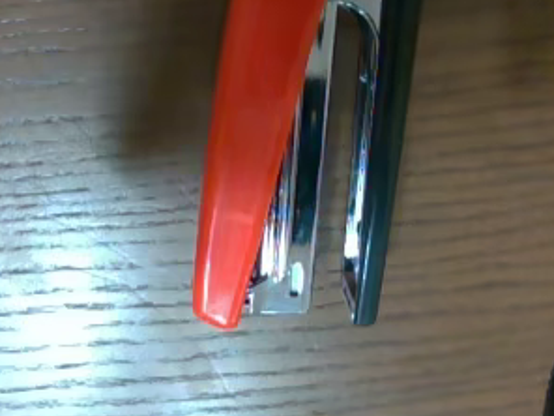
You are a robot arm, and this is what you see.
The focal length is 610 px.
How far does the spot at pixel (322, 111) sit from the spot at pixel (189, 390)? Give it in cm. Roughly is fine.

Somewhere around 8 cm.

Distance of the spot at pixel (322, 111) from the lens? Give it in cm. Roughly is fine.

The depth is 12 cm.

Where along the depth axis is the spot at pixel (395, 90), counting from the camera? Give it in cm. Roughly is fine.

Looks like 12 cm.

I need to know which is nearer the camera, the spot at pixel (371, 85) or the spot at pixel (330, 193).

Should be the spot at pixel (371, 85).

How far does the camera sit from the spot at pixel (388, 334)? Give it in cm. Roughly is fine.

Its depth is about 16 cm.

